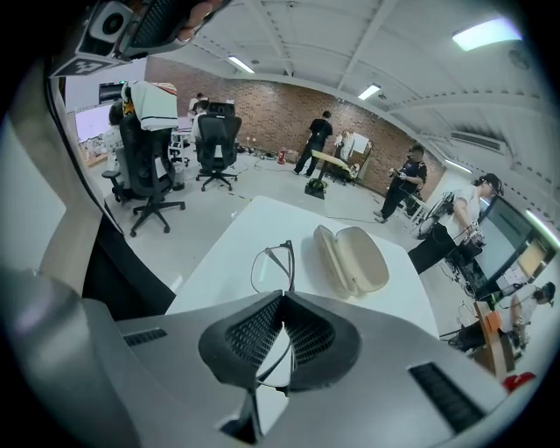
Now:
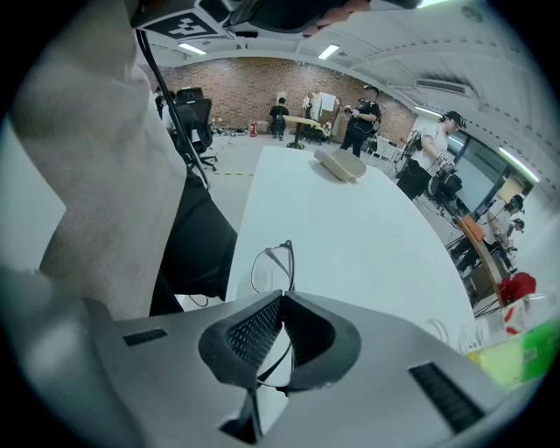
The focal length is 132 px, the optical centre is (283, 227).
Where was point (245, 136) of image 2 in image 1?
[273, 162]
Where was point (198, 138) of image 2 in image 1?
[220, 155]
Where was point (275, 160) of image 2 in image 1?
[252, 231]
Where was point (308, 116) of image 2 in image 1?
[337, 155]
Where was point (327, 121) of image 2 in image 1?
[356, 162]
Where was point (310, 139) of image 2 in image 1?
[335, 178]
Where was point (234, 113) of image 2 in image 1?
[268, 136]
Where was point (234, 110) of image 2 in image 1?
[269, 134]
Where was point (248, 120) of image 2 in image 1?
[280, 146]
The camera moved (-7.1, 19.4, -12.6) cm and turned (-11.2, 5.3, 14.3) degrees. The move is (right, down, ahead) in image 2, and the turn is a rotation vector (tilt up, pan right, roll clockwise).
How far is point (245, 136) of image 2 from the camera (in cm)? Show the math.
Same point in image 1: (273, 162)
Lens distortion: too large to triangulate
Estimated depth ≈ 315.1 cm
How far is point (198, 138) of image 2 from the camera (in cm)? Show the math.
Same point in image 1: (220, 155)
Lens distortion: too large to triangulate
Estimated depth ≈ 132.7 cm
